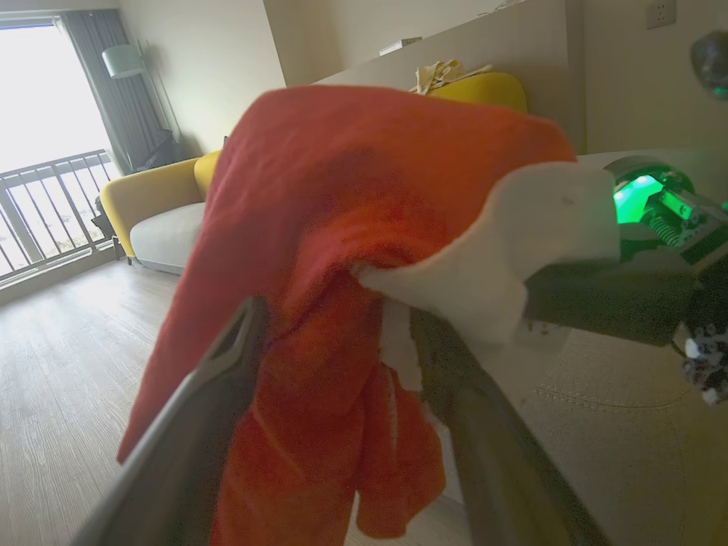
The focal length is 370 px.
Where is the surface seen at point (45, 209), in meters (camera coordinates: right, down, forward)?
(-2.632, -0.522, 2.877)

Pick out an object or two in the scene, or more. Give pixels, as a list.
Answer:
- hanging cloth [336,227]

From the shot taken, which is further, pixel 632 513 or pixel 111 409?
pixel 111 409

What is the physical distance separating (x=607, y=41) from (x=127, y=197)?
274.4 centimetres

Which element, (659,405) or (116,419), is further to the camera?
(116,419)

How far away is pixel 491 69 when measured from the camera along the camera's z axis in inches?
53.93

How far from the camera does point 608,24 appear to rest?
1227 mm

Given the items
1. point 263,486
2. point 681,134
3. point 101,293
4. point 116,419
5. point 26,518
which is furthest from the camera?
point 101,293

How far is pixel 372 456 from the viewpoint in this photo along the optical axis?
4.71 inches

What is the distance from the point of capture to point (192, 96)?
2.785m

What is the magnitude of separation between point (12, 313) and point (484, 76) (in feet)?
10.250

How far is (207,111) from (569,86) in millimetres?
2493

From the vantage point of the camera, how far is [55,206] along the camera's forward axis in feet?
9.594

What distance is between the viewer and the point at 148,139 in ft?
10.481

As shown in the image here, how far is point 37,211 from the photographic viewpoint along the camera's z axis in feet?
9.331

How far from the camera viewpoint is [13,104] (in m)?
2.639

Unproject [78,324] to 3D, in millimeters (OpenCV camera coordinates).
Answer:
(-1487, 268, 1848)

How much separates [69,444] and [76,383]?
1.295 ft
